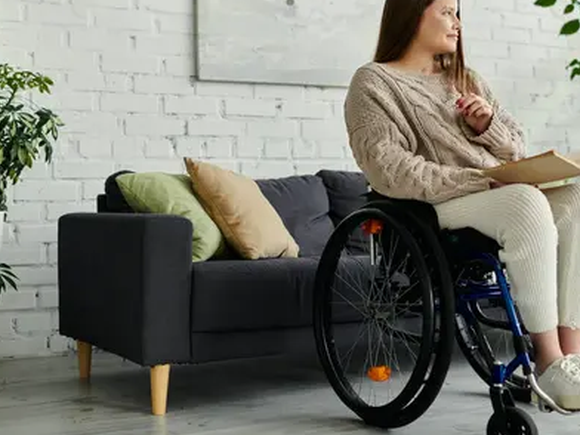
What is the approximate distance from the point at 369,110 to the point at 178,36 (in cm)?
150

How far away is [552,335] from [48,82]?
1.84m

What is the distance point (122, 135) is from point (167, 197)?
640 mm

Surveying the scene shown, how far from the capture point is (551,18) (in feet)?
14.8

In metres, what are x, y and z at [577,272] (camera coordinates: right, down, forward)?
(0.61, 0.12, 2.07)

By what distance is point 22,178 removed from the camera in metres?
3.41

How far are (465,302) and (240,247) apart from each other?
0.98 m

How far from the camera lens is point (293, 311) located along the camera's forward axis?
2724 millimetres

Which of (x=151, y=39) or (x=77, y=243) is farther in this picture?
(x=151, y=39)

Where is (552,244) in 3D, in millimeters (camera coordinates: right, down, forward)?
(541, 57, 2003)

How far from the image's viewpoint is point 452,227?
2151mm

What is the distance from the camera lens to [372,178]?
2314 mm

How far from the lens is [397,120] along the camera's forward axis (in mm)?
2330

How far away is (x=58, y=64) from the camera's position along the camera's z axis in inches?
136

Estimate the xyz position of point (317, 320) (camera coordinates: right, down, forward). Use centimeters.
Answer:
(7, 26, 246)

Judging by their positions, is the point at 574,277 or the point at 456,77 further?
the point at 456,77

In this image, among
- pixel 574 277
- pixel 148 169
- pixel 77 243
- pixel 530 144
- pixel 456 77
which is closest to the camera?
pixel 574 277

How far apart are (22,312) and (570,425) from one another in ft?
6.41

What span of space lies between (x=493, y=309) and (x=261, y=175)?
45.4 inches

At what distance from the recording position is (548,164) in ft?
6.56

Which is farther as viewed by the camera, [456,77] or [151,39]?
[151,39]

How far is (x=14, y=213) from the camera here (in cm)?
341

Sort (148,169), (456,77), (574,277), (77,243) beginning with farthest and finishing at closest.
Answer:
1. (148,169)
2. (77,243)
3. (456,77)
4. (574,277)
